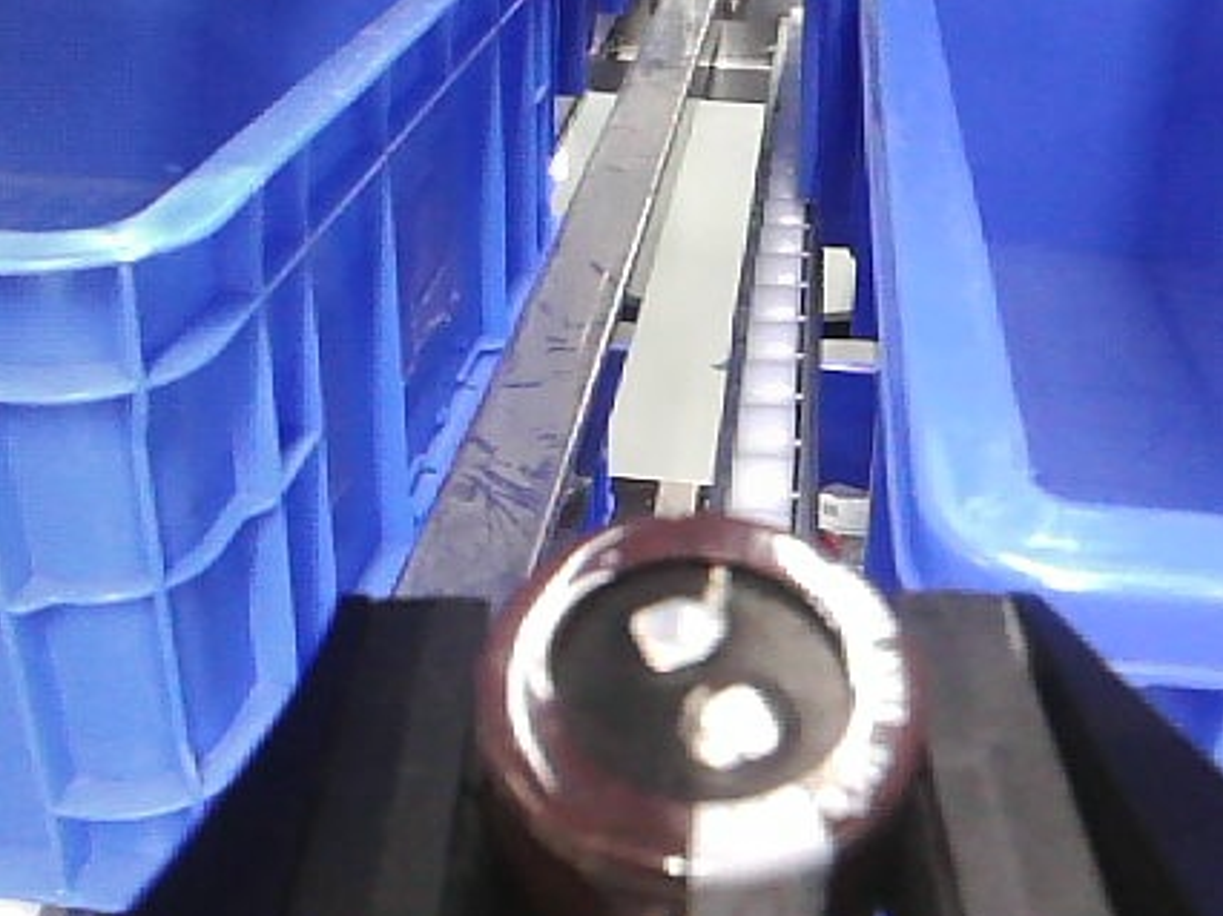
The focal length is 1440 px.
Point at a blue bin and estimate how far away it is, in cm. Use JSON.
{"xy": [159, 142], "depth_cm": 67.9}
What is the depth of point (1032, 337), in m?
0.595
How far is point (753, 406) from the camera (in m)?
0.559
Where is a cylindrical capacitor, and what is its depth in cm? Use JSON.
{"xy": [696, 704], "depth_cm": 9.1}
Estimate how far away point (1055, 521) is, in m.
0.185
